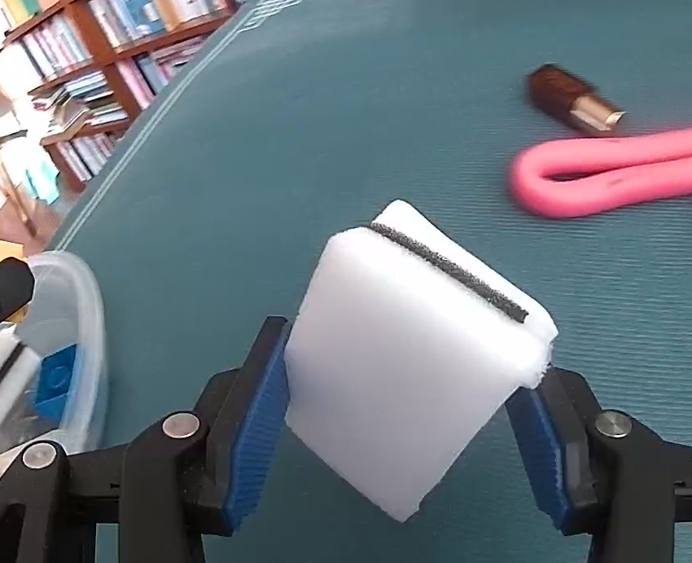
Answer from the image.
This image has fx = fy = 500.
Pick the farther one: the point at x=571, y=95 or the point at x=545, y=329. The point at x=571, y=95
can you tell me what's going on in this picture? a black gripper with blue pads is holding a white foam block with a dark strip in it above a teal surface, with a pink loop, a small brown object and a clear plastic tub nearby.
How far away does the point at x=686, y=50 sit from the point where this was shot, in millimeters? 226 mm
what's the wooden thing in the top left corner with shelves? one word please bookcase
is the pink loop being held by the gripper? no, the pink loop is lying on the surface off to the right.
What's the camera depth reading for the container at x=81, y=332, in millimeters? 223 mm
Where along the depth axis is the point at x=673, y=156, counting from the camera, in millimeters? 179 mm
